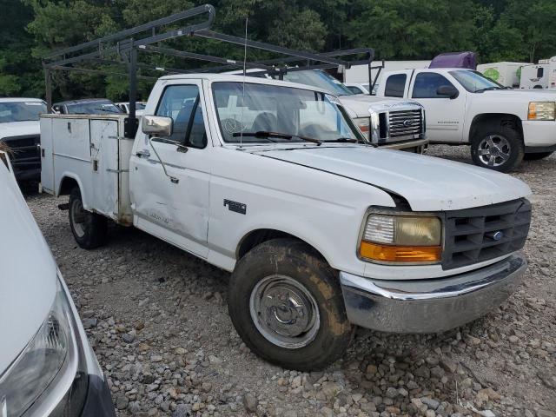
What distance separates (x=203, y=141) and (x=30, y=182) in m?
6.57

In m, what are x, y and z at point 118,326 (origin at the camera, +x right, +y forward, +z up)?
(-1.20, 3.61, -0.89)

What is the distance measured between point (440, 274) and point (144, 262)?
10.6 ft

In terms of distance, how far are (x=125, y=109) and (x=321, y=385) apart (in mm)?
13328

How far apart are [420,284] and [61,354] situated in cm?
177

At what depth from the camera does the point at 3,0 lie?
1318 inches

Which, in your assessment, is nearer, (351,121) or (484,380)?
(484,380)

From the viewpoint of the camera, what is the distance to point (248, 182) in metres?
3.10

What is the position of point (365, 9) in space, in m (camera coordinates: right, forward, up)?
(6.38, 34.97, 14.51)

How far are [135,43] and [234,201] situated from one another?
2.27 meters

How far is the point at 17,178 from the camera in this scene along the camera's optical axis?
8.20 m

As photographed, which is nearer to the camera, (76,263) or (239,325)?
(239,325)

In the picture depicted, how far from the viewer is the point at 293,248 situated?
2797 millimetres

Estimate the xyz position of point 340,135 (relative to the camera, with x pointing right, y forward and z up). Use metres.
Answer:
(0.54, 4.12, 0.62)

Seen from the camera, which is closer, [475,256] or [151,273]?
[475,256]

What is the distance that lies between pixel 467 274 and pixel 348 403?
1002mm

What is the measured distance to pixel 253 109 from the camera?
3715 millimetres

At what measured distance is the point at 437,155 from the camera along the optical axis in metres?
11.3

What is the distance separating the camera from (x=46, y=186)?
5914 millimetres

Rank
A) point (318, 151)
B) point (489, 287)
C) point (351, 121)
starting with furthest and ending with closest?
point (351, 121) > point (318, 151) > point (489, 287)

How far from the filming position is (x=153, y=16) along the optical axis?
78.6 feet

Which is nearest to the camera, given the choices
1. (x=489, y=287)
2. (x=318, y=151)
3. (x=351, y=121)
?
(x=489, y=287)

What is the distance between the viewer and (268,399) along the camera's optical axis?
275 centimetres
